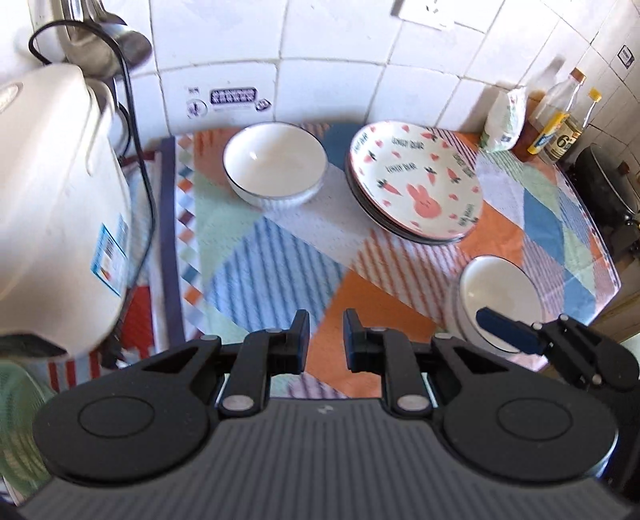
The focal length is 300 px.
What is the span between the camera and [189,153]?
0.36 metres

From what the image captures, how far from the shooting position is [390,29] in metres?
0.30

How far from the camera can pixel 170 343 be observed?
0.27 metres

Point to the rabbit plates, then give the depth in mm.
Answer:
[415,182], 396 mm

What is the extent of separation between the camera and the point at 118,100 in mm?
277

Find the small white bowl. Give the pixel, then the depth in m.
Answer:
(497,297), 0.306 m

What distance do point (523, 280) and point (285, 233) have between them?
0.29 meters

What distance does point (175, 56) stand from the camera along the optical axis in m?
0.26

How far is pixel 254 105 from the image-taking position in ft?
1.22

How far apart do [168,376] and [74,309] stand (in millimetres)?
188

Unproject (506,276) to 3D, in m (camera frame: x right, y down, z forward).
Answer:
(0.215, 0.034, 0.303)

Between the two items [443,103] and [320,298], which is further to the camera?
[443,103]

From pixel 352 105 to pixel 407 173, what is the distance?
0.14 m

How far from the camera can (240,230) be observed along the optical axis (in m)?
0.34

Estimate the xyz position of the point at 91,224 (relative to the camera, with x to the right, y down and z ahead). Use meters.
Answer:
(-0.184, -0.019, 0.184)

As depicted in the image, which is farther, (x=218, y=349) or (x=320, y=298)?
(x=320, y=298)

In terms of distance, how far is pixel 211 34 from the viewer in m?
0.26

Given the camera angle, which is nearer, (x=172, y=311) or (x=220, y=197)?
(x=172, y=311)

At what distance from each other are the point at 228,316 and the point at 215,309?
1.5cm
